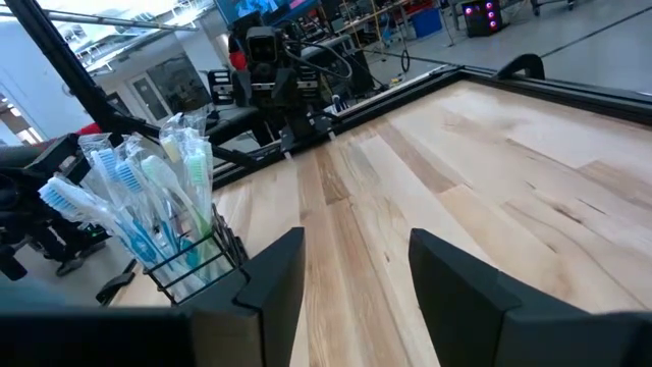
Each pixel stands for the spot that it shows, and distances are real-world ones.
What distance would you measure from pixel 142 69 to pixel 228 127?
4.582 meters

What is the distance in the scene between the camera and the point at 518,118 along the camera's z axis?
47.4 centimetres

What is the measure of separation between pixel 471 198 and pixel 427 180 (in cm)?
7.3

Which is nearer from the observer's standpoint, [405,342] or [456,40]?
[405,342]

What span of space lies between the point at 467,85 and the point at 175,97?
516.8 centimetres

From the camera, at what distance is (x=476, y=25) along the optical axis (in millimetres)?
4760

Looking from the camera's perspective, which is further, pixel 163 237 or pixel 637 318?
pixel 163 237

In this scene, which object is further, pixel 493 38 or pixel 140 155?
pixel 493 38

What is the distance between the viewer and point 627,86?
2.072m

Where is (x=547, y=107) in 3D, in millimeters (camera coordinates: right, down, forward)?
(314, -109, 464)

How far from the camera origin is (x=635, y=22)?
287.3cm

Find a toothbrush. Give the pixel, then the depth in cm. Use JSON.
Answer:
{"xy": [163, 214], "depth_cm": 30.1}

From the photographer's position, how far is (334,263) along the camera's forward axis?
36.5 centimetres

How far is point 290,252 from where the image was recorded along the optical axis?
0.085 metres

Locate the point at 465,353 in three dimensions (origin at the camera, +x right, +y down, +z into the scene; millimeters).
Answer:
(30, 36, 71)

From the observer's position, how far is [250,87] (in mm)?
515

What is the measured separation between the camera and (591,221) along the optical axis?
27.5cm

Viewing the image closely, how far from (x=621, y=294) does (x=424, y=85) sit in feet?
1.974
